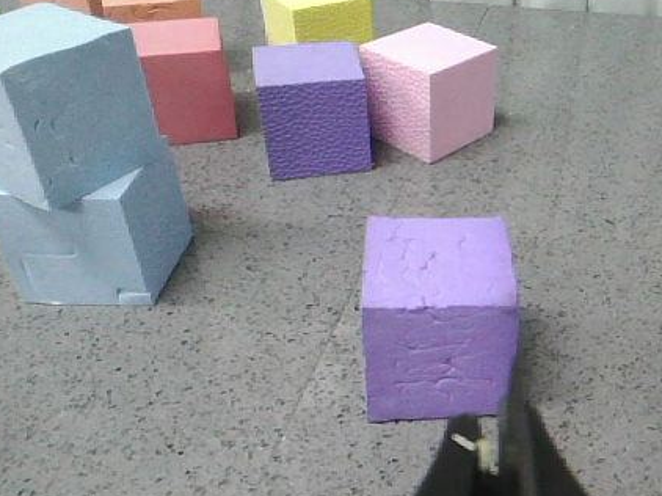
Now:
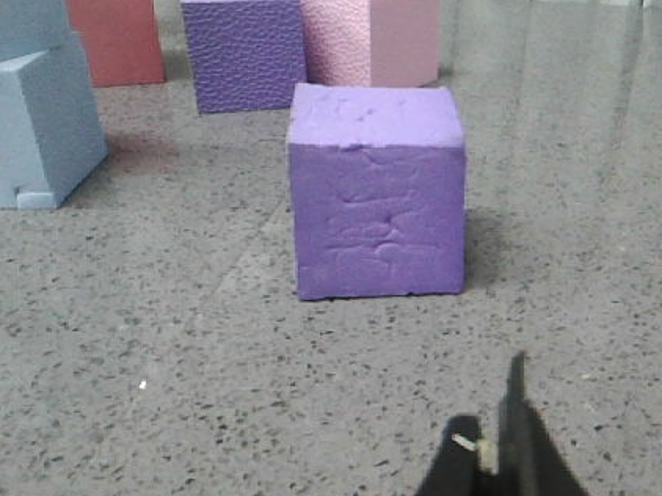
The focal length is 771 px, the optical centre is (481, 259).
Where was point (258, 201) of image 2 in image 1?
[329, 297]
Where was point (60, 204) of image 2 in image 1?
[156, 300]
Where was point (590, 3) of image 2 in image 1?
[646, 16]
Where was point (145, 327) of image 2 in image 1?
[238, 451]
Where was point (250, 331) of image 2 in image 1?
[327, 458]
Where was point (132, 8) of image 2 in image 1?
[208, 73]
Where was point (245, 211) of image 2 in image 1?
[318, 309]
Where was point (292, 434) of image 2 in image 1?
out of view
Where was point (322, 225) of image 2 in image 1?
[390, 366]
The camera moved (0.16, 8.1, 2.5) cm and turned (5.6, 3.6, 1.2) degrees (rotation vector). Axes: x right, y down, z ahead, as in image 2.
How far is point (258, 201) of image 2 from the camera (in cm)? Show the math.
Same point in image 1: (329, 297)
Lens distortion: small
With the camera's turn undone = (329, 297) rotated by (-5.6, -3.6, -1.2) degrees = (278, 378)
Disparity in y = 378 − 201 = 177 px
Pixels from centre = 378 − 259 = 119 px
Depth = (focal length × move down − pixels from centre × move ahead) / disparity = (771 × 8.1 − 119 × 2.5) / 177 = (6245.1 − 297.5) / 177 = 5947.6 / 177 = 33.6 cm
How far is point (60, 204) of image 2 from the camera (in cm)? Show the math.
Same point in image 1: (156, 300)
Lens distortion: small
With the camera's turn undone = (156, 300) rotated by (-5.6, -3.6, -1.2) degrees = (95, 386)
Disparity in y = 386 − 204 = 182 px
Pixels from centre = 386 − 259 = 127 px
Depth = (focal length × move down − pixels from centre × move ahead) / disparity = (771 × 8.1 − 127 × 2.5) / 182 = (6245.1 − 317.5) / 182 = 5927.6 / 182 = 32.6 cm
